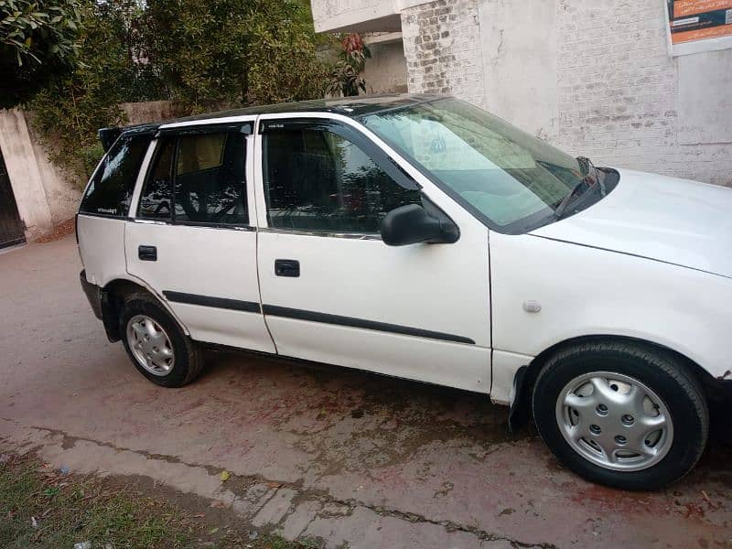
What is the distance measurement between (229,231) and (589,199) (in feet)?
6.64

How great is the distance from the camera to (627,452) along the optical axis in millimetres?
2736

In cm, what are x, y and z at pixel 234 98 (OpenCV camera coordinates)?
(-269, -361, 1265)

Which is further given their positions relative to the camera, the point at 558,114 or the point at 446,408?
the point at 558,114

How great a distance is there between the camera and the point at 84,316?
6.38 meters

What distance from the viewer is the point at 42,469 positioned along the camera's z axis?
3672mm

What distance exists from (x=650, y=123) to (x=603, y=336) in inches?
238

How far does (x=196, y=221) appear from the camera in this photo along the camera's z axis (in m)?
3.83

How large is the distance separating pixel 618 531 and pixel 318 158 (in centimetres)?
231

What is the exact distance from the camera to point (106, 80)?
1093 centimetres

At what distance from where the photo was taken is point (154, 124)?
421 cm

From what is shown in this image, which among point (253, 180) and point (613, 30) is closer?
point (253, 180)

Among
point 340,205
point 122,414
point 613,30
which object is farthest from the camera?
point 613,30

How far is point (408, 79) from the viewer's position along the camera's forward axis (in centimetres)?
997

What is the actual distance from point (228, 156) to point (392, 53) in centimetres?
965

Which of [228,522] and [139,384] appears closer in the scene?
[228,522]

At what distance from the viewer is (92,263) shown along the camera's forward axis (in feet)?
14.7

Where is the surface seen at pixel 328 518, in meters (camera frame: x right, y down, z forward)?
(-0.18, 1.15, 2.91)

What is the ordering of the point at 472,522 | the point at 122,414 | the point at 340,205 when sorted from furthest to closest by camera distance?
the point at 122,414 → the point at 340,205 → the point at 472,522

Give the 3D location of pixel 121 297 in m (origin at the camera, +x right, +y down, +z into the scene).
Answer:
(-1.78, 0.17, 4.48)

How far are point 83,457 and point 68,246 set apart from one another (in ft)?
24.0

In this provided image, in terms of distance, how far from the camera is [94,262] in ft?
14.6

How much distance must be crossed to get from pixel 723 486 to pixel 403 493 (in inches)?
56.9
